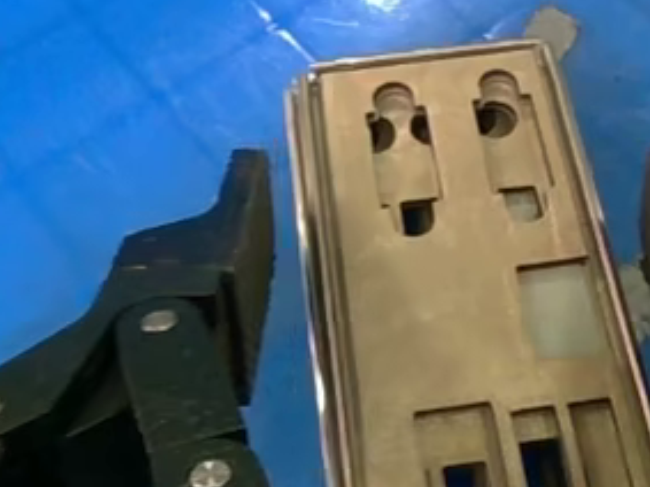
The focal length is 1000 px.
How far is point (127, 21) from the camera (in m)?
0.243
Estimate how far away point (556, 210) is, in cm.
17.0
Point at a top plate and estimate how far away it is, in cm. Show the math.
Location: (446, 320)
Edges: (313, 357), (631, 332)
Span in the image = sqrt((631 - 313)**2 + (357 - 332)**2) = 319 px
True span ~ 5.0 cm
Depth = focal length * true span / span in the image = 1000 * 5.0 / 319 = 15.7 cm
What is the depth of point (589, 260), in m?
0.165
